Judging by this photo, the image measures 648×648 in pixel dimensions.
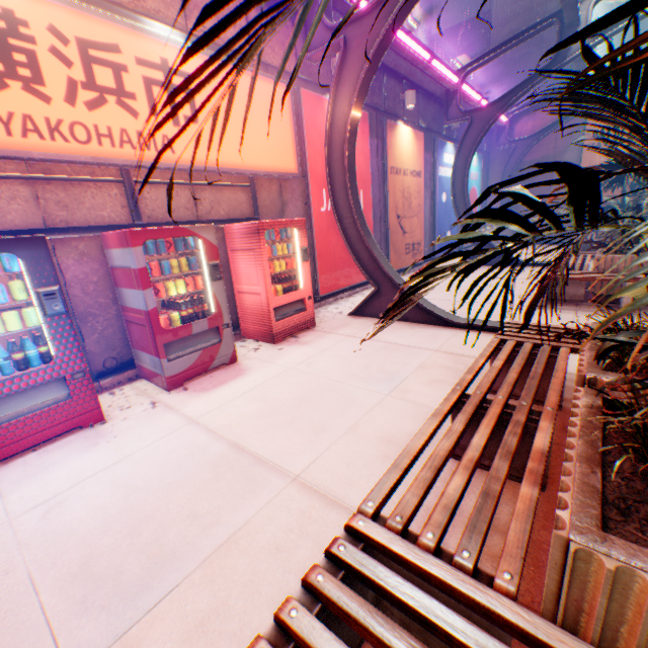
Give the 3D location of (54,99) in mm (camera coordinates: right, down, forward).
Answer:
(-3004, -2497, 3607)

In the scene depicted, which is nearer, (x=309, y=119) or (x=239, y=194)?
(x=239, y=194)

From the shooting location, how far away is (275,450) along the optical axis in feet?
9.61

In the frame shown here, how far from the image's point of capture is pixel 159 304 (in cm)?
472

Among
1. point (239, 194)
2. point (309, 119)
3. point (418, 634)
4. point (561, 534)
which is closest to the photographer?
point (561, 534)

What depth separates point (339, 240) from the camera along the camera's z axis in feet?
26.8

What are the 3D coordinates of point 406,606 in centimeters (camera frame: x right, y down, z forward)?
(29, 99, 113)

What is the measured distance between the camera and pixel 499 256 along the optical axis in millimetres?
11195

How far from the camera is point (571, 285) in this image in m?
6.37

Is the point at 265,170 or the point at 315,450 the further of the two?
the point at 265,170

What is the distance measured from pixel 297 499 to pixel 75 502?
5.77ft

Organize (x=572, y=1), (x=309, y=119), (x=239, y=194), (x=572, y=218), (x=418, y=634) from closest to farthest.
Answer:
(x=572, y=218) → (x=418, y=634) → (x=239, y=194) → (x=309, y=119) → (x=572, y=1)

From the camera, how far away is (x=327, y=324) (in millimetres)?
6480

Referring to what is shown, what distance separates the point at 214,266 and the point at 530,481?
4.15 meters

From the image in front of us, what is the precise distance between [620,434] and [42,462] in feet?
14.4

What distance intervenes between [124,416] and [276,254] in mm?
3292

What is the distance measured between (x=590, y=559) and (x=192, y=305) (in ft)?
15.0

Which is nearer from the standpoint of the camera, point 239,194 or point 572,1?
point 239,194

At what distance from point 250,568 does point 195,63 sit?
616 centimetres

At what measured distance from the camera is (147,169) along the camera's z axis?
455cm

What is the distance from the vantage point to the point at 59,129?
3.67 m

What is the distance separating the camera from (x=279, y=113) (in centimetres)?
606

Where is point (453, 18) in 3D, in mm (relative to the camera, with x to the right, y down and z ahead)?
(8031, -18991, 20156)
